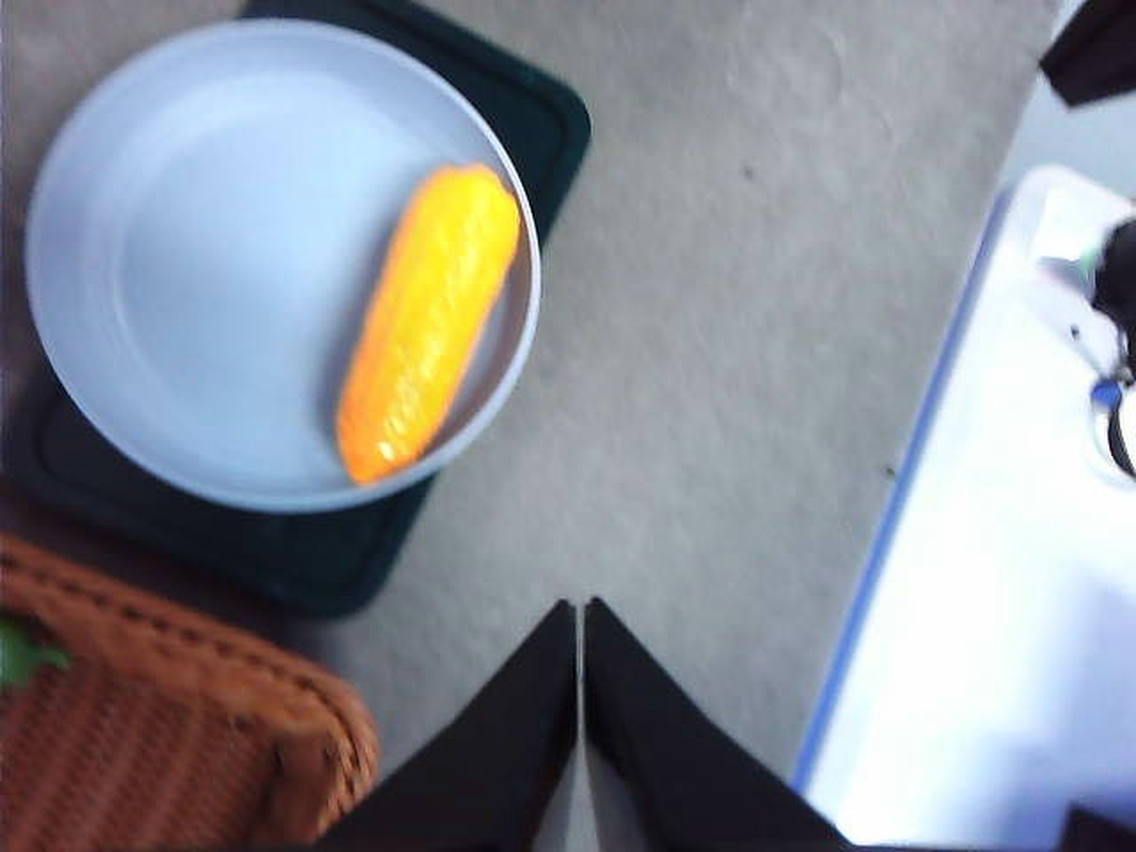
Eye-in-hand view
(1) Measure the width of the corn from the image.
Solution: 4.9 cm.
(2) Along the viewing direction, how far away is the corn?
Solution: 33.5 cm.
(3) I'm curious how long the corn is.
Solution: 14.6 cm.
